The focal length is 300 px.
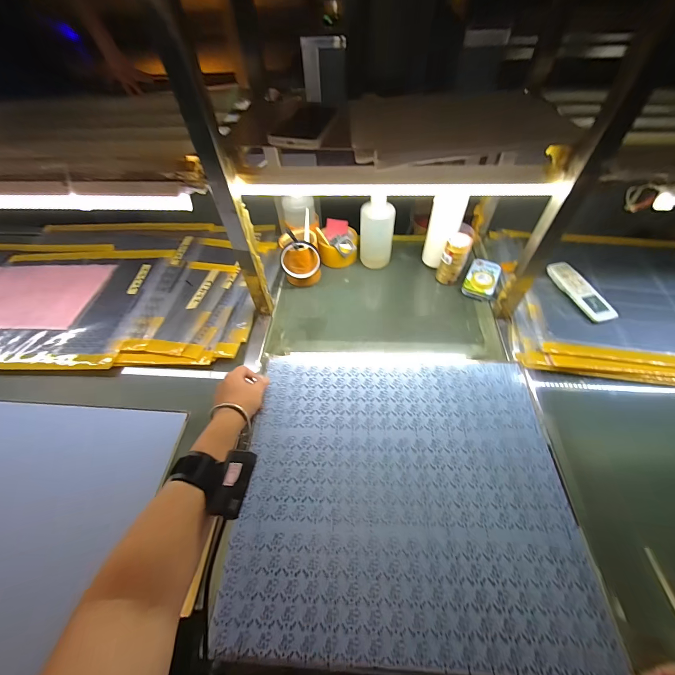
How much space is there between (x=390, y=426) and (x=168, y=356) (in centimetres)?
43.7

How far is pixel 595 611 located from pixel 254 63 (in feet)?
3.07

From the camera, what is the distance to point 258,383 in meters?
0.51

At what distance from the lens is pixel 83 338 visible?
616 millimetres

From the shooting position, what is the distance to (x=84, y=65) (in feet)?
3.99

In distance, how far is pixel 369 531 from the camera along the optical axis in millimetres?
410

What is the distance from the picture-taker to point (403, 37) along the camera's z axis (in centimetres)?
198.1

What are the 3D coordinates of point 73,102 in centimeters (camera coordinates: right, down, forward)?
(-113.3, -100.8, 128.1)

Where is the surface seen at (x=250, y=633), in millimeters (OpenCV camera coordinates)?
(-103, 350, 354)

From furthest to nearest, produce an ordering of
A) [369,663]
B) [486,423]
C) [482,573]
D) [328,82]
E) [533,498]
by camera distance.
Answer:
[328,82], [486,423], [533,498], [482,573], [369,663]

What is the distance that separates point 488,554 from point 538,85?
2.458ft

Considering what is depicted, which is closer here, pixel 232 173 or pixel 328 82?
pixel 232 173

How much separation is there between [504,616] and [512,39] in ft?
5.08

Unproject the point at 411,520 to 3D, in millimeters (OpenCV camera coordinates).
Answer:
(102, 253, 414)

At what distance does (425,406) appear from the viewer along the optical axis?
0.52 meters

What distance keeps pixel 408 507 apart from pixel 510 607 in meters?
0.15

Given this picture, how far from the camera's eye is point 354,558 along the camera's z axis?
39.2 centimetres

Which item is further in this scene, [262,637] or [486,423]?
[486,423]

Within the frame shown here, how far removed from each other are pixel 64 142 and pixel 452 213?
1694mm

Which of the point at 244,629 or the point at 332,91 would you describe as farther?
the point at 332,91

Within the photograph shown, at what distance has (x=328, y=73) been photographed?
1117mm

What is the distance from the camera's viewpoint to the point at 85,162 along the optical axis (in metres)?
1.36

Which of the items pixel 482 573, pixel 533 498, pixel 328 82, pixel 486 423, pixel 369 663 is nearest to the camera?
pixel 369 663
